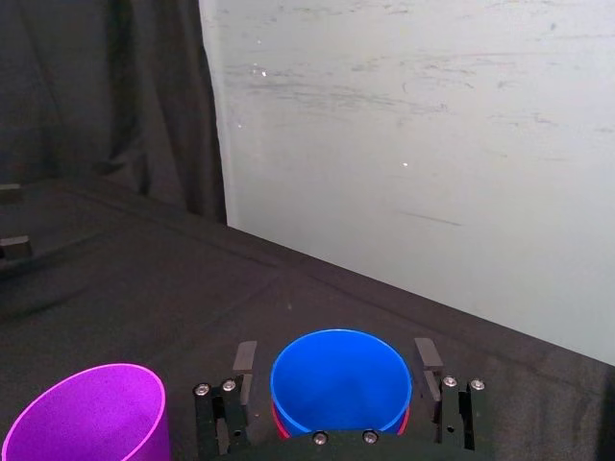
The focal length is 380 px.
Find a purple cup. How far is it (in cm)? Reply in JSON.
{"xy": [106, 413], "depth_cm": 20.2}
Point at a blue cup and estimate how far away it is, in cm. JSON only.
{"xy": [338, 379], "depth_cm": 21.3}
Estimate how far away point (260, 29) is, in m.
0.73
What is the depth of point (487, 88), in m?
0.54
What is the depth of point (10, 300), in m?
0.38
